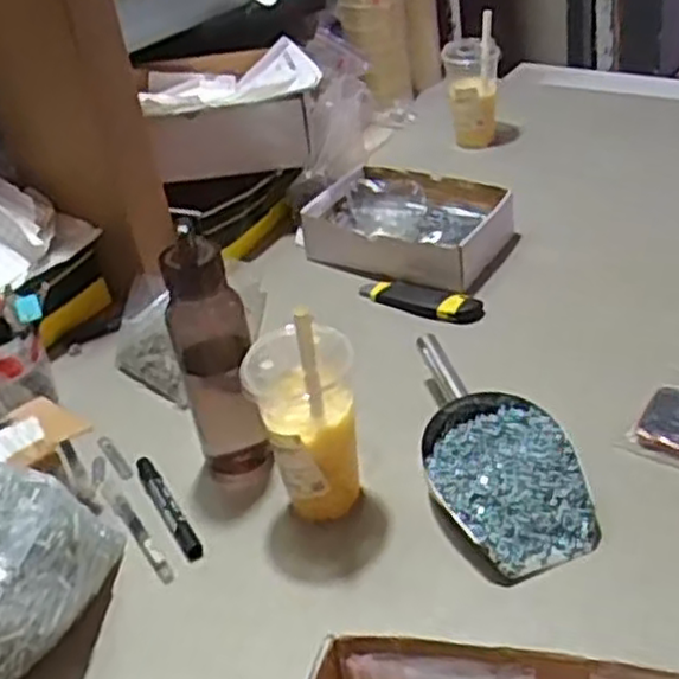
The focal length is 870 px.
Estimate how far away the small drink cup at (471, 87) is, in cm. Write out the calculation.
Edges: (489, 9), (465, 148)
Real size ≈ 23.5 cm
Apparent size = √((489 − 465)² + (148 − 9)²) = 141 px
Distance from the camera = focal length × real size ÷ apparent size = 870 × 23.5 ÷ 141 = 145.0 cm
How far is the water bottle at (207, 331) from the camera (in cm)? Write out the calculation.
Edges: (179, 221), (246, 473)
Real size ≈ 23.8 cm
Apparent size = √((246 − 179)² + (473 − 221)²) = 261 px
Distance from the camera = focal length × real size ÷ apparent size = 870 × 23.8 ÷ 261 = 79.3 cm
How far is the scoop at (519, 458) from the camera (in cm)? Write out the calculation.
Edges: (425, 335), (524, 580)
Real size ≈ 24.7 cm
Apparent size = √((524 − 425)² + (580 − 335)²) = 264 px
Distance from the camera = focal length × real size ÷ apparent size = 870 × 24.7 ÷ 264 = 81.4 cm
